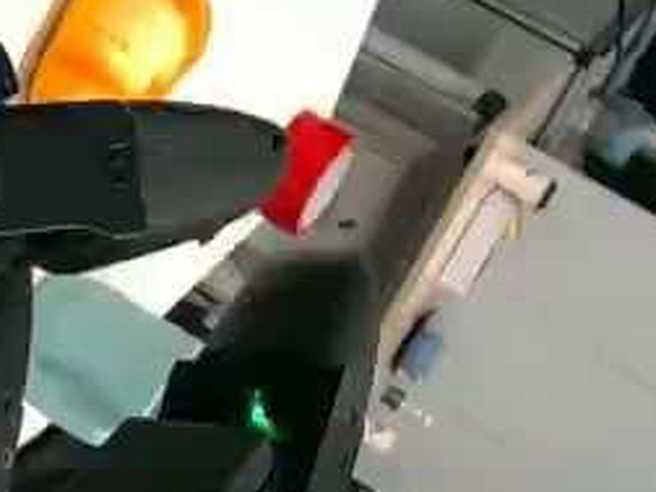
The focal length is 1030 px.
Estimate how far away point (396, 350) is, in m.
2.170
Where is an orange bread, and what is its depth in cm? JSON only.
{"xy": [123, 11], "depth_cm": 42.1}
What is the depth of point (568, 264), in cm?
201.7
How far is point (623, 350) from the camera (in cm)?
206.1
